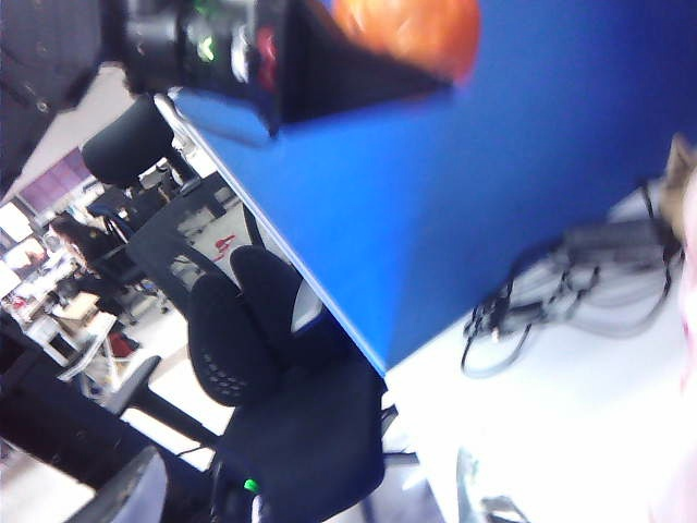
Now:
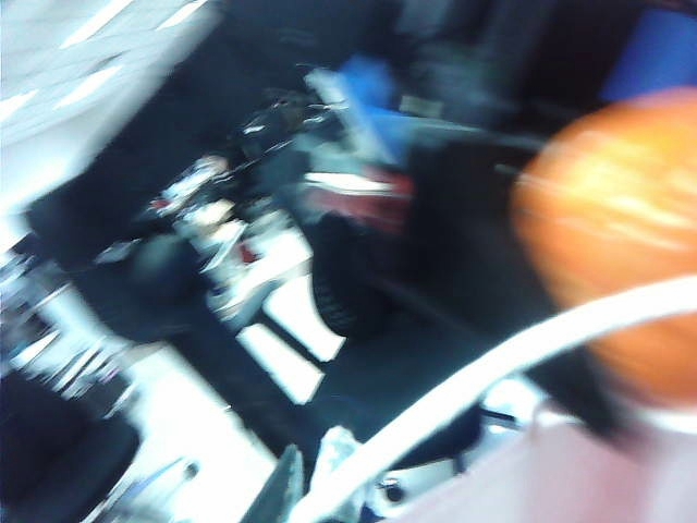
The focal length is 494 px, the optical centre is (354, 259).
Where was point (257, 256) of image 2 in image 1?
[134, 348]
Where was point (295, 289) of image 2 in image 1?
[182, 373]
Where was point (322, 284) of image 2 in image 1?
[207, 353]
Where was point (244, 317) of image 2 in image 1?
[121, 401]
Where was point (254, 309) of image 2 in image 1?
[133, 388]
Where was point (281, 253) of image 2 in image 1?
[161, 340]
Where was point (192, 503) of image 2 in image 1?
out of view
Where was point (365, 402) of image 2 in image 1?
[267, 466]
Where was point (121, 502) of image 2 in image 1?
out of view
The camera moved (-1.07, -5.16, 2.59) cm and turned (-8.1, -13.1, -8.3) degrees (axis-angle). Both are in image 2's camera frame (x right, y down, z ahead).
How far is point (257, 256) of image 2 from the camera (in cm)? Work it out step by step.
Match in image 1: (134, 348)
Lens distortion: small
Corrected for the turn = (134, 348) rotated by (8.1, 13.1, 8.3) degrees = (256, 251)
Parallax in y = 251 - 256 = -5 px, too small to triangulate
Depth ≈ 458.4 cm
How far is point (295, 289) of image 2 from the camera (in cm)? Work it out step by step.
Match in image 1: (182, 373)
Lens distortion: small
Corrected for the turn = (182, 373) rotated by (8.1, 13.1, 8.3) degrees = (294, 281)
Parallax in y = 281 - 289 = -8 px, too small to triangulate
Depth ≈ 357.5 cm
